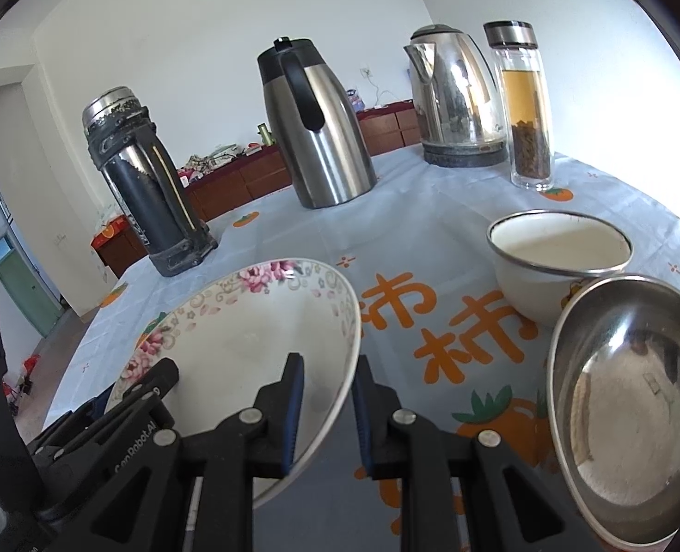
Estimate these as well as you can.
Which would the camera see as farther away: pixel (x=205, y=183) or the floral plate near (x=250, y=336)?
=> pixel (x=205, y=183)
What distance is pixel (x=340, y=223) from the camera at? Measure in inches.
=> 13.9 in
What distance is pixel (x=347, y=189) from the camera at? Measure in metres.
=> 0.397 m
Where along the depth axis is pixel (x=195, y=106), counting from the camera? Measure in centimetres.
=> 184.3 cm
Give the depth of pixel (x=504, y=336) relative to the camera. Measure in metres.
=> 0.157 m
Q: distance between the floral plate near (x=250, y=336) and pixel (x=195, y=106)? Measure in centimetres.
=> 250.0 cm
